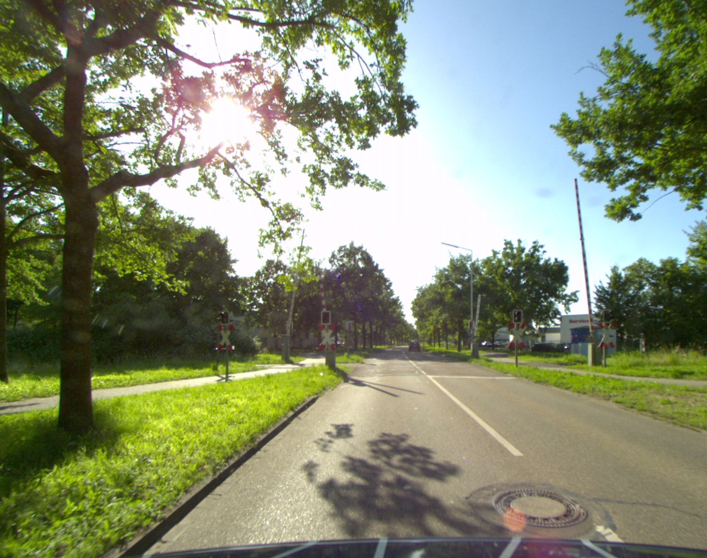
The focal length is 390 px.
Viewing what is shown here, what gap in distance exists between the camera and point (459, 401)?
9.15 meters

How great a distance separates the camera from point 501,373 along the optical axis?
54.4 feet

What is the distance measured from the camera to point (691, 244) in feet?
27.3

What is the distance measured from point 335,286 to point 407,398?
3916 centimetres

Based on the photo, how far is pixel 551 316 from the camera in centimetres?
4543

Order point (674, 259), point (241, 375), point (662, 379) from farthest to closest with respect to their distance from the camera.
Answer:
point (674, 259)
point (241, 375)
point (662, 379)

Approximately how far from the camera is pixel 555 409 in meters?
8.19

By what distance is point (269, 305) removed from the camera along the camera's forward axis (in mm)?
52807

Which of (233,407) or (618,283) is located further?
(618,283)

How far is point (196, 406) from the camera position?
870 cm

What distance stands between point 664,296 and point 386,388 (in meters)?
33.2

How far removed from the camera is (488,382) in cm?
1318

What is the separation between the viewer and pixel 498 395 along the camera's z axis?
1016cm

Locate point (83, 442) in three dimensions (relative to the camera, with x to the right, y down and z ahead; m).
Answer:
(-3.64, 2.22, 5.36)

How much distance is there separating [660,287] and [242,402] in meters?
36.9

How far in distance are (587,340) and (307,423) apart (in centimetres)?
2938

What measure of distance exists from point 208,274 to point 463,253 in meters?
27.3

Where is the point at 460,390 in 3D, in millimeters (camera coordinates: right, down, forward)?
(3187, 3301, 11111)

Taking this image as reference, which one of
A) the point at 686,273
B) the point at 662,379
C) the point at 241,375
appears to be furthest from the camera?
the point at 686,273

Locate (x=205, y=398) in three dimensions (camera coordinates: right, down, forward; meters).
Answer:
(-3.57, 2.91, 9.53)

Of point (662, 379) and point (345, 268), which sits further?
point (345, 268)

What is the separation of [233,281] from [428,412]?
3586 cm

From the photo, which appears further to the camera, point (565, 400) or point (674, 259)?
point (674, 259)
